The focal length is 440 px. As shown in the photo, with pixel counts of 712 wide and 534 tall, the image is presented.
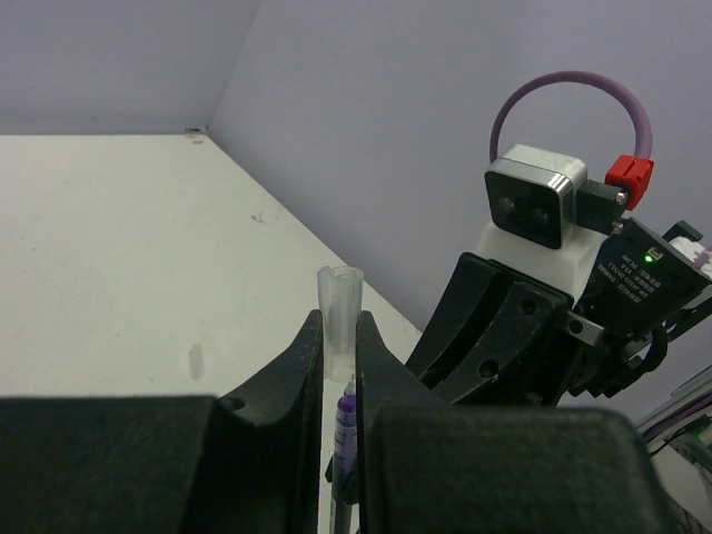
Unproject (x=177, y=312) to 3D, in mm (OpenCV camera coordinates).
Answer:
(-235, 53, 546)

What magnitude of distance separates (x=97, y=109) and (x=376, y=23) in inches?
19.86

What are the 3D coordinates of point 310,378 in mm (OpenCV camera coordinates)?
(-12, 25, 99)

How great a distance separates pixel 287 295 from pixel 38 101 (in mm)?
472

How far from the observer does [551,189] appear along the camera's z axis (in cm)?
18.7

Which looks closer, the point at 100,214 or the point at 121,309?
the point at 121,309

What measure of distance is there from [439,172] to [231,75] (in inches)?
19.73

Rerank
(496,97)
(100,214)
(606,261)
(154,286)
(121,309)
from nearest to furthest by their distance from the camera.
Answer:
(606,261), (121,309), (154,286), (100,214), (496,97)

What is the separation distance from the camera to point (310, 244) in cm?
84.5

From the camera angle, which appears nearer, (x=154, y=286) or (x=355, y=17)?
(x=154, y=286)

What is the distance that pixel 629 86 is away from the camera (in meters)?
0.624

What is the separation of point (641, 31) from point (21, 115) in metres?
0.906

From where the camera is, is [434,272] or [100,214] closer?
[100,214]

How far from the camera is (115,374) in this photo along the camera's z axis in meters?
0.445

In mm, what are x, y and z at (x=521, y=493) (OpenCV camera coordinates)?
(12, 17, 32)

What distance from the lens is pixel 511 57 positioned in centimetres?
68.4

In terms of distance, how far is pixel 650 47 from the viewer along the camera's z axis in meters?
0.603

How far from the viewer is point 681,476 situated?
96.7cm

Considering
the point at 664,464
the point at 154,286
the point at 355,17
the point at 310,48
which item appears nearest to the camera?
the point at 154,286

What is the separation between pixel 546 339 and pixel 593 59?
0.615m

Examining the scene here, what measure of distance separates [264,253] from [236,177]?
0.227 meters

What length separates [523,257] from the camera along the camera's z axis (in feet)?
0.729

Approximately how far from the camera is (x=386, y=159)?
820 millimetres
